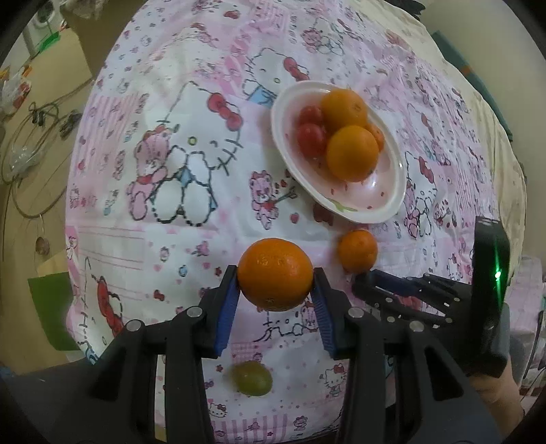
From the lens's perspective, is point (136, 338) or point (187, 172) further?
point (187, 172)

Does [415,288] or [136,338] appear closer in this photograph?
[136,338]

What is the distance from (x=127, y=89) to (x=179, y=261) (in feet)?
0.706

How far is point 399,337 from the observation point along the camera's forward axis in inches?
2.37

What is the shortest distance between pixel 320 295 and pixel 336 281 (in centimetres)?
11.7

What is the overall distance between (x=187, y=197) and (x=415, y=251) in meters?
0.288

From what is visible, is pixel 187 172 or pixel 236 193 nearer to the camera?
pixel 187 172

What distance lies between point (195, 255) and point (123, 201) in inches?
3.04

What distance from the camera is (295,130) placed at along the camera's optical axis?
0.729 ft

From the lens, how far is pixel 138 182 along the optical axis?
14.5 cm

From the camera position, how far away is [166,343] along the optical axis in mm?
61

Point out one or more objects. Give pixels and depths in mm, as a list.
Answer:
- orange (275, 273): 98 mm
- plate (392, 205): 227 mm
- green grape (252, 378): 126 mm
- counter (204, 211): 158 mm

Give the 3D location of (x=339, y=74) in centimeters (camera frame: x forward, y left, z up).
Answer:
(26.7, -10.4, 23.1)

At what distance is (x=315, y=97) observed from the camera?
238mm

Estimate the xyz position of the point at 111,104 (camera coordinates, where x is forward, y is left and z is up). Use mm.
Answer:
(165, 192, 135)

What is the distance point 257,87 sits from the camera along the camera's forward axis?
0.707 feet

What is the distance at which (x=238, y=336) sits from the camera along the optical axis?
149 mm

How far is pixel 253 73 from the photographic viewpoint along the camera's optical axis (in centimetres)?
22.0
